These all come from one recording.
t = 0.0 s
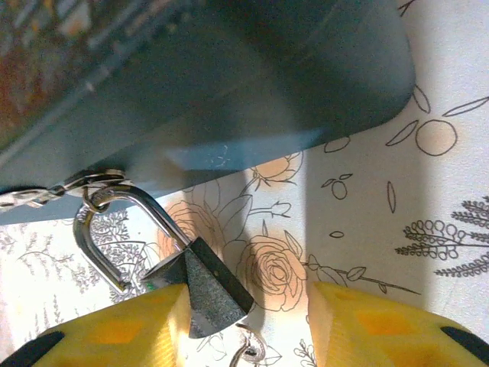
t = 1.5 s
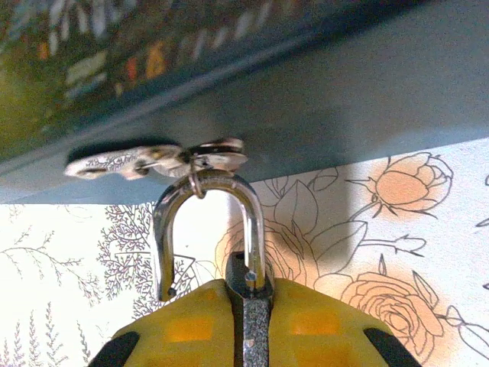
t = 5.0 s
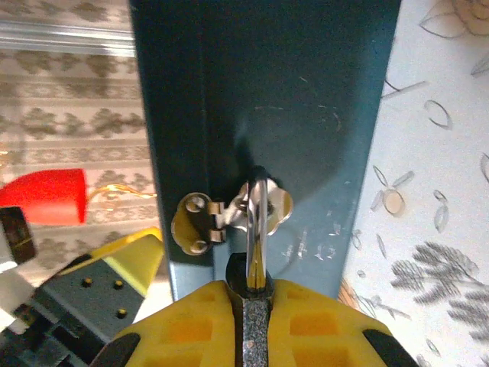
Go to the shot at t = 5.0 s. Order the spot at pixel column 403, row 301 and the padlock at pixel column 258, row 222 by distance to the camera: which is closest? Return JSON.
{"value": "padlock at pixel column 258, row 222"}

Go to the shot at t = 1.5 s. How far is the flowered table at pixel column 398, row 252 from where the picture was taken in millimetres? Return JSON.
{"value_mm": 84}

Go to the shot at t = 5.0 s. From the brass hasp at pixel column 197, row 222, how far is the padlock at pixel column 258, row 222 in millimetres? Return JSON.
{"value_mm": 31}

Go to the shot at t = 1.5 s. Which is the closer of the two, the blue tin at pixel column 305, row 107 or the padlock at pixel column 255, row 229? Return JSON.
{"value": "blue tin"}

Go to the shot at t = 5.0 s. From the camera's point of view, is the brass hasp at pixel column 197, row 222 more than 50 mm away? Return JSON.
{"value": true}

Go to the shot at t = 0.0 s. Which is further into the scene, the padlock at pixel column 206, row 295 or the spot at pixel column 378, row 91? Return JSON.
{"value": "padlock at pixel column 206, row 295"}

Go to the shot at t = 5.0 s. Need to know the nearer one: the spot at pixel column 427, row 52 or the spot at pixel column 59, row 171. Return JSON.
{"value": "spot at pixel column 427, row 52"}

